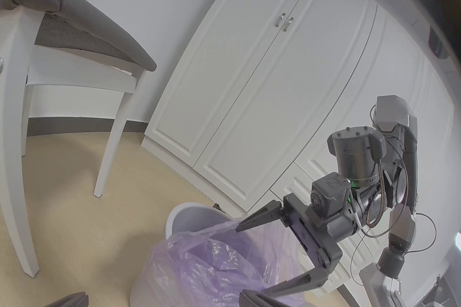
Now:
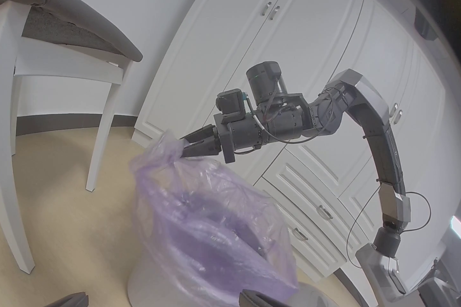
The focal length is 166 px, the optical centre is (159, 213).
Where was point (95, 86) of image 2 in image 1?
[108, 94]
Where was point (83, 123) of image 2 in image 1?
[94, 127]
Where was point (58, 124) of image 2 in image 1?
[69, 127]
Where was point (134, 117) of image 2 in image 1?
[145, 124]
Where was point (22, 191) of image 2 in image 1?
[30, 194]
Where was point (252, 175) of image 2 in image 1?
[260, 188]
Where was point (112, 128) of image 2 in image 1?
[123, 134]
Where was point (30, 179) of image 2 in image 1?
[39, 181]
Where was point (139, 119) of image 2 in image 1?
[149, 126]
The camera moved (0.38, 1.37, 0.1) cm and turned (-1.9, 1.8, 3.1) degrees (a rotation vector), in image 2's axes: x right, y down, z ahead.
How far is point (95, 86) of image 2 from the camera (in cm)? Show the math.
Same point in image 1: (108, 94)
Lens distortion: too large to triangulate
Depth by eye ≈ 75.9 cm
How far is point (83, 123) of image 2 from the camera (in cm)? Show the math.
Same point in image 1: (94, 127)
Lens distortion: too large to triangulate
Depth by eye ≈ 87.1 cm
